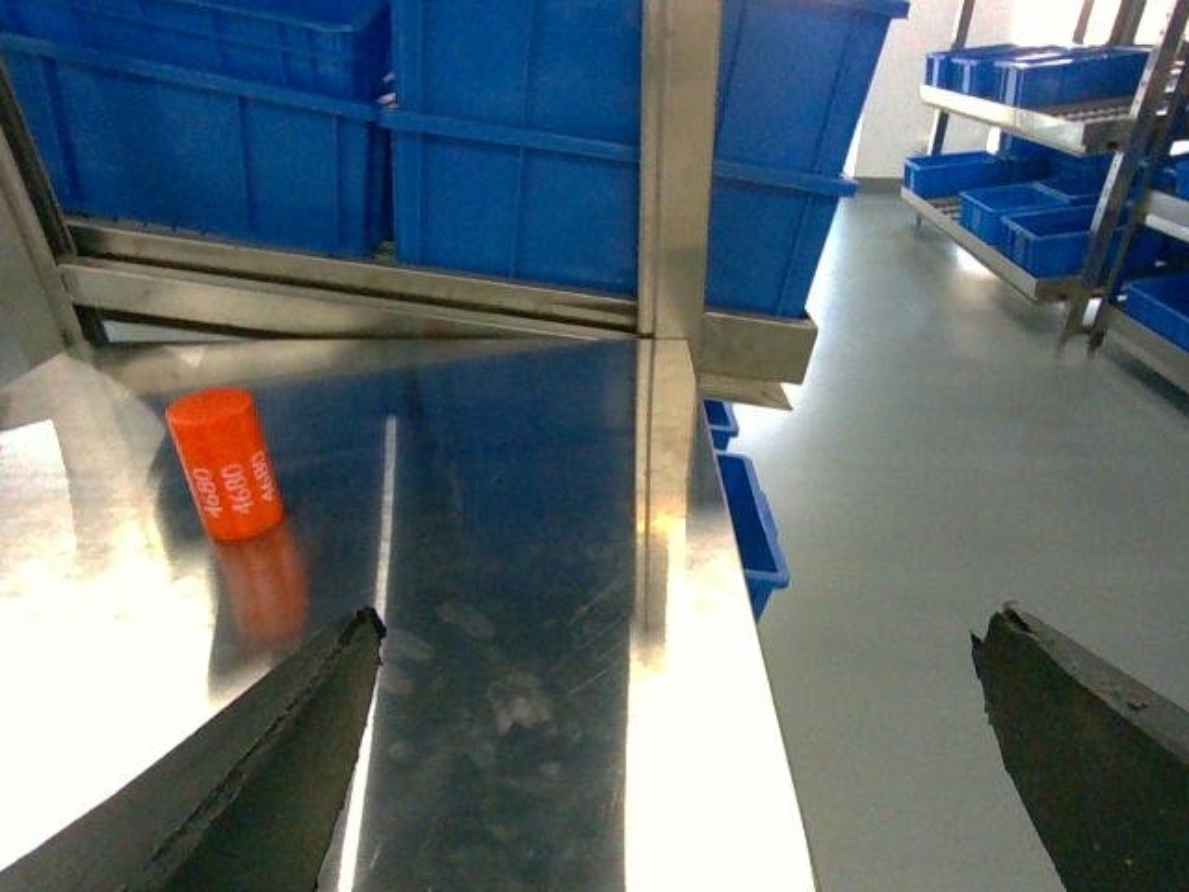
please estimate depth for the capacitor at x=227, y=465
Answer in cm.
43.3 cm
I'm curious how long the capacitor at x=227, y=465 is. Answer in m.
0.092 m
